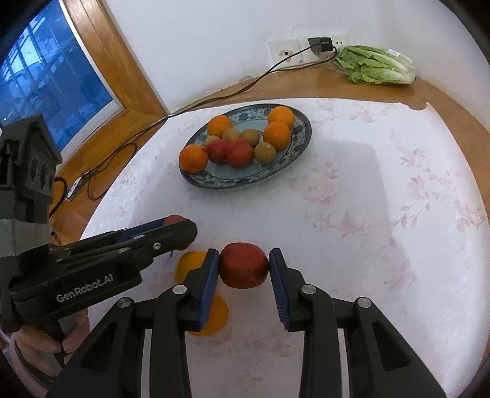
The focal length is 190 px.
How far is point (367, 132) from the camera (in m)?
0.196
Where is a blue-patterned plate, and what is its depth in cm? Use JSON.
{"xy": [252, 116], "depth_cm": 27.4}
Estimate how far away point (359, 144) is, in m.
0.189
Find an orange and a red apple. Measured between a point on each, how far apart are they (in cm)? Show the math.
Orange: pixel (276, 133), depth ≈ 19.5 cm
Red apple: pixel (239, 151), depth ≈ 19.5 cm
Offset across the image ≈ 4.6 cm
Depth offset = 19.5 − 19.5 = 0.0 cm
Total distance = √(offset across the image² + depth offset²) = √(4.6² + 0.0²) = 4.6 cm
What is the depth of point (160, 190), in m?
0.249
